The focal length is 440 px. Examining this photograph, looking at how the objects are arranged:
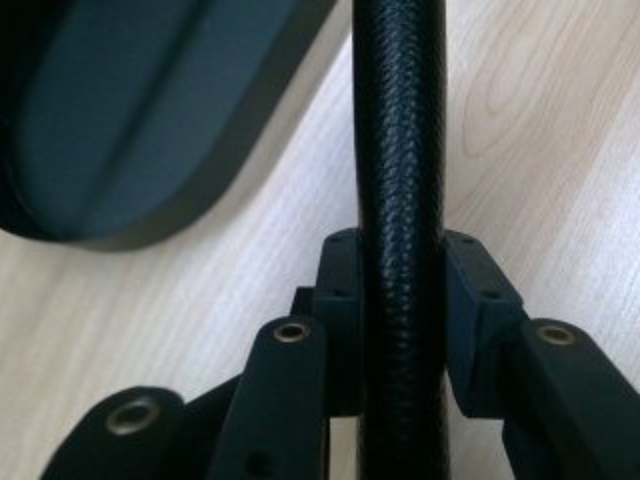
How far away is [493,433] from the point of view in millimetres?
164

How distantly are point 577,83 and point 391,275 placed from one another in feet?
0.483

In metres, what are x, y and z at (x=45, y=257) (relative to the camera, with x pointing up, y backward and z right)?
(-0.009, -0.234, -0.140)

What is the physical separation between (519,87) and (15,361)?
0.899 ft

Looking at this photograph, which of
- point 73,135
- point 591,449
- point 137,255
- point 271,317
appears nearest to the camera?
point 591,449

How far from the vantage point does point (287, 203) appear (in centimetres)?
20.3

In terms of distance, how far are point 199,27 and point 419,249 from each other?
19.9 cm

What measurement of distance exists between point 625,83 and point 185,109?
20.3 cm

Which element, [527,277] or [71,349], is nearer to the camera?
[527,277]

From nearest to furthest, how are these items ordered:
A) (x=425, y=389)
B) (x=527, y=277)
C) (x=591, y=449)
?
1. (x=591, y=449)
2. (x=425, y=389)
3. (x=527, y=277)

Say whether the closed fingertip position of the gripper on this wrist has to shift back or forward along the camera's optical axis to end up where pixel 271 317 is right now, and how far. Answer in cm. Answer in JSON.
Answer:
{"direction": "forward", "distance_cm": 8.4}

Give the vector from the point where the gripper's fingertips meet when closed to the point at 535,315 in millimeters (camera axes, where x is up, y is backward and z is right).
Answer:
(-22, -54, 67)

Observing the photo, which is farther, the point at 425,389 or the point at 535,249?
the point at 535,249

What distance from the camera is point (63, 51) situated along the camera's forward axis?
252 mm

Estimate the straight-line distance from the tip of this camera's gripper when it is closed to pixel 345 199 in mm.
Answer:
88

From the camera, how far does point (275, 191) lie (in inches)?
8.09

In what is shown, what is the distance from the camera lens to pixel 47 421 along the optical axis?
21.8 cm

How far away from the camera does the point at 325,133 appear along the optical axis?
0.203 m

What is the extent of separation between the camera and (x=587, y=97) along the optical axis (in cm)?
17.4

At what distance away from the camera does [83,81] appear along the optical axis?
0.806 feet

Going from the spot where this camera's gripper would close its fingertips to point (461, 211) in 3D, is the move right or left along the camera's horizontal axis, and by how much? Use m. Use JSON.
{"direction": "right", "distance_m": 0.041}

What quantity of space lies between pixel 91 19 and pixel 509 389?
0.282m

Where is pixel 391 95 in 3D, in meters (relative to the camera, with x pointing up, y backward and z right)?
(0.031, -0.092, 0.015)

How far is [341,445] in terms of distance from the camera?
0.175m

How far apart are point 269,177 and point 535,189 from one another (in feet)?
0.388

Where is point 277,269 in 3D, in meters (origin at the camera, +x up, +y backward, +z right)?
(-0.013, -0.199, -0.019)

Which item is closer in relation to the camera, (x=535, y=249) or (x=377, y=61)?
(x=377, y=61)
